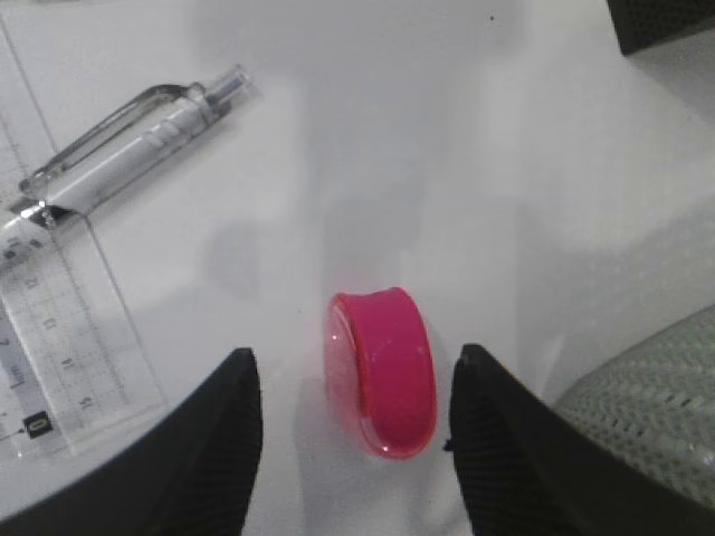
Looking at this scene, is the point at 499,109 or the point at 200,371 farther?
the point at 499,109

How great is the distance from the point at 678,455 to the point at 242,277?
0.358 ft

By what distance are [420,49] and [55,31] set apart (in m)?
0.097

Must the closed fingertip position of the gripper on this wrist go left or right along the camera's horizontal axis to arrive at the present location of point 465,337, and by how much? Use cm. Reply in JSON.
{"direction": "right", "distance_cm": 3.3}

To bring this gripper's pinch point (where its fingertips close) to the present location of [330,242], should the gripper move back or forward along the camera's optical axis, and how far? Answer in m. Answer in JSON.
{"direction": "forward", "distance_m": 0.034}

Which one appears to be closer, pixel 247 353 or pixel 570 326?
pixel 247 353

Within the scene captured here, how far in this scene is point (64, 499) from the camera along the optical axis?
0.066m

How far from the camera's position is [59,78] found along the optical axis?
0.136 m

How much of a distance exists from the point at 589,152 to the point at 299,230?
0.099 m

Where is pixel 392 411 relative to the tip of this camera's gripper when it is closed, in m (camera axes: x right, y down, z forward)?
(0.008, 0.011, 0.001)

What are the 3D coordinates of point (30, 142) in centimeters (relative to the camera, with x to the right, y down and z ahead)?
(-7.8, -2.5, 13.2)

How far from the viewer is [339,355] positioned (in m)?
0.138

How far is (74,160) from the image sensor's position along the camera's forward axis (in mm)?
131

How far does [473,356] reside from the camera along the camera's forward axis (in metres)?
0.110

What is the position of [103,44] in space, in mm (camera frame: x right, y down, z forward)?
(-64, -51, 139)

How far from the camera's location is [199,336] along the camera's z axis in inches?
5.68

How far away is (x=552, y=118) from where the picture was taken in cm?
17.6

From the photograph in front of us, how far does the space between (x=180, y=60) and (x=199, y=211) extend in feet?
0.130

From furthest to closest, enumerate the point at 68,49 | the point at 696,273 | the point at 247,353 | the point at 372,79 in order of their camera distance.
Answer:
the point at 696,273
the point at 372,79
the point at 68,49
the point at 247,353

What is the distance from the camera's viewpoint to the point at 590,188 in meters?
0.179

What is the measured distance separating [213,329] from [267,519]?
53 mm

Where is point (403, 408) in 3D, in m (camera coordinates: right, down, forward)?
(0.010, 0.036, 0.123)

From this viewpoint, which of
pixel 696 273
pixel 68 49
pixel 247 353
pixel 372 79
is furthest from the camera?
pixel 696 273

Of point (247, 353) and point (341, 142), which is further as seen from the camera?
point (341, 142)

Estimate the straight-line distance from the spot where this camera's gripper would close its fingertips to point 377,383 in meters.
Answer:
0.007

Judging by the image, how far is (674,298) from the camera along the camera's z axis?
18.7cm
